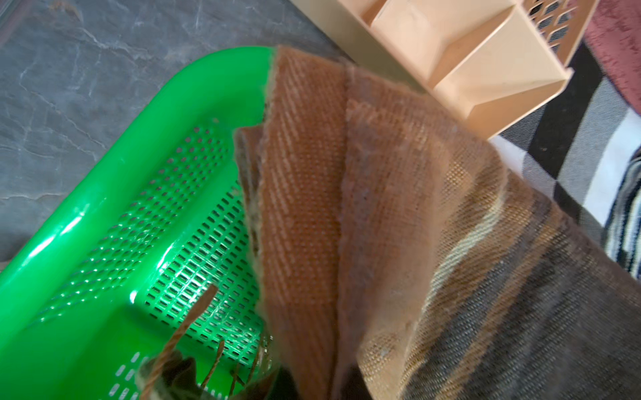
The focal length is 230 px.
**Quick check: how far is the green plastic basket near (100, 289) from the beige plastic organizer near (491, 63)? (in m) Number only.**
0.376

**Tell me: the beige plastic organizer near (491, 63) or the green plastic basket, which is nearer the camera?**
green plastic basket

